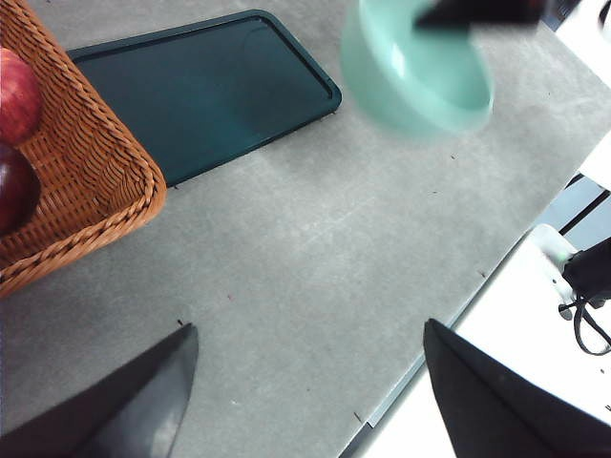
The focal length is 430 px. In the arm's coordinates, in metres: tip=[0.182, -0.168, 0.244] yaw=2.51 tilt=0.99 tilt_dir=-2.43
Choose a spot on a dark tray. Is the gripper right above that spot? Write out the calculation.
Dark tray: at (200, 92)
Where the gripper would land: (211, 447)
Error right in the image ~ -0.055 m
Error up in the image ~ 0.320 m
Image right, in the arm's axes = (cos(yaw), sin(yaw)) = (cos(2.51), sin(2.51)) = (-0.807, 0.590)
Image up, in the arm's axes = (-sin(yaw), cos(yaw)) = (-0.590, -0.807)
Move = error right * image right + error up * image up = -0.055 * (-0.807, 0.590) + 0.320 * (-0.590, -0.807) = (-0.144, -0.291) m
Goal = tip + move = (0.182, -0.168) + (-0.144, -0.291) = (0.038, -0.459) m
Distance to move = sqrt((-0.144)**2 + (-0.291)**2) = 0.325 m
Lined up (within 0.02 m)? 0.325 >= 0.02, so no
